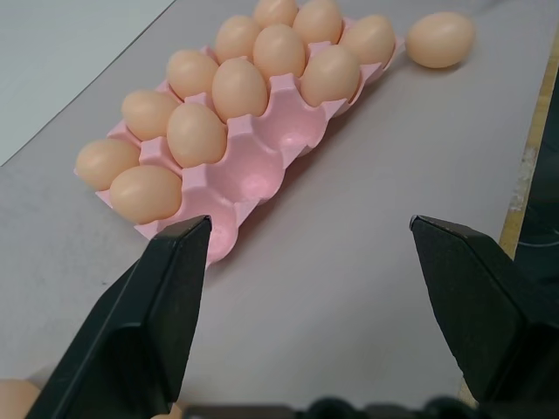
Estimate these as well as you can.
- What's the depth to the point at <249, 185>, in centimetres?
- 23.2 cm
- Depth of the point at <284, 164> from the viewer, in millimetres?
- 208 mm
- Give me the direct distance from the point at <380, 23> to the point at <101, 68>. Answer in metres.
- 0.269 m
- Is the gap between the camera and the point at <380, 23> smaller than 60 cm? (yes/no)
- yes
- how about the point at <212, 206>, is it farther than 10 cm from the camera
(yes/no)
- yes
